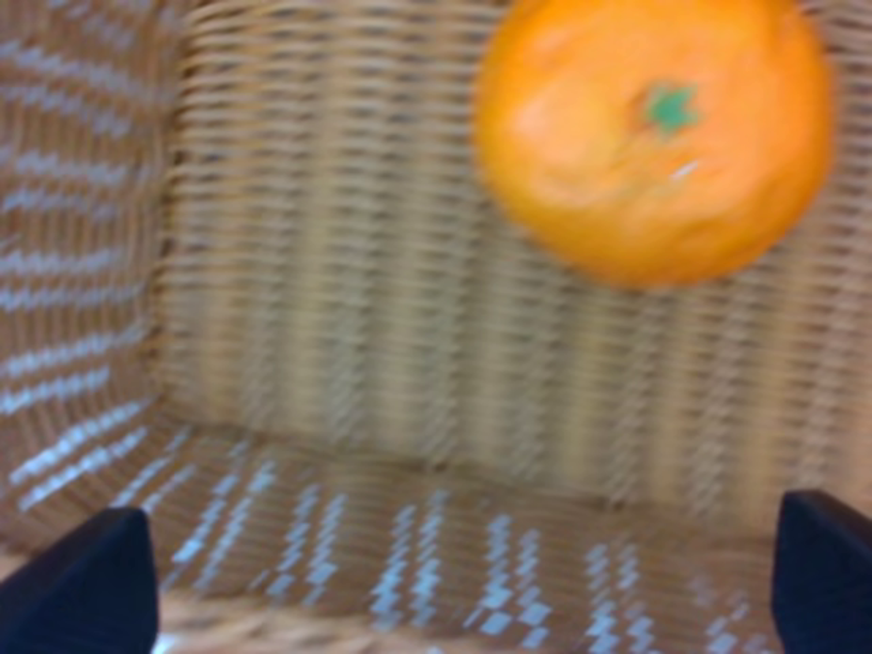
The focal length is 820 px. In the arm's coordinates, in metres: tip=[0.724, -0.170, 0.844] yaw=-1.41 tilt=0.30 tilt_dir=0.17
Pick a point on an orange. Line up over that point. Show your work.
Orange: at (656, 135)
Going straight down, the gripper lands at: (452, 416)
Error right in the image ≈ 0.037 m
Error up in the image ≈ 0.064 m
Image right, in the arm's axes = (cos(yaw), sin(yaw)) = (cos(-1.41), sin(-1.41)) = (0.160, -0.987)
Image up, in the arm's axes = (-sin(yaw), cos(yaw)) = (0.987, 0.160)
Move = error right × image right + error up × image up = 0.037 × (0.160, -0.987) + 0.064 × (0.987, 0.160) = (0.069, -0.026) m
New position = tip + move = (0.724, -0.170) + (0.069, -0.026) = (0.793, -0.196) m
Distance to move = √(0.069² + (-0.026)²) = 0.074 m
Already lined up (within 0.02 m)? 0.074 ≥ 0.02, so no
